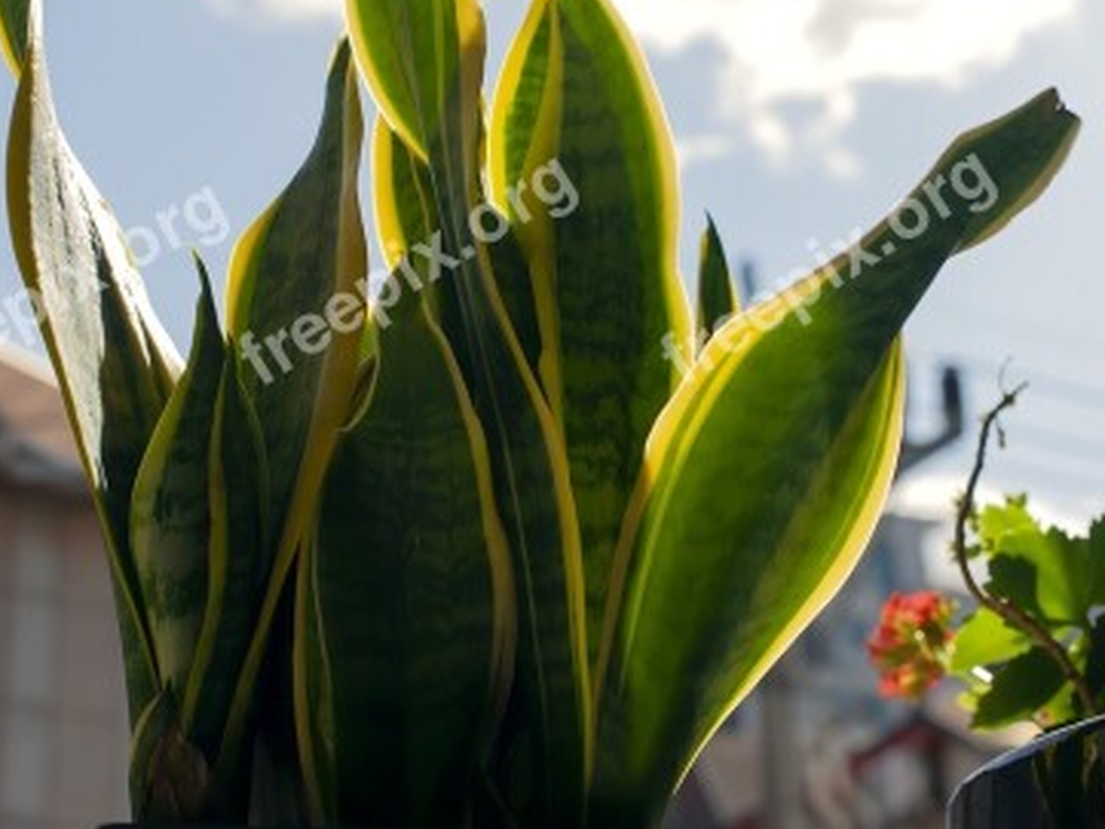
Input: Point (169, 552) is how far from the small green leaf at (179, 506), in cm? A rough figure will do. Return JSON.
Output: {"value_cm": 1}
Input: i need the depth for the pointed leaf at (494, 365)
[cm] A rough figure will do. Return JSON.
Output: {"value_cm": 70}
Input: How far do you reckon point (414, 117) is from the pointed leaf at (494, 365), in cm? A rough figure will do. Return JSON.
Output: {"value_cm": 6}
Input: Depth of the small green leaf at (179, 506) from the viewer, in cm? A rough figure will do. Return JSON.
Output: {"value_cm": 68}
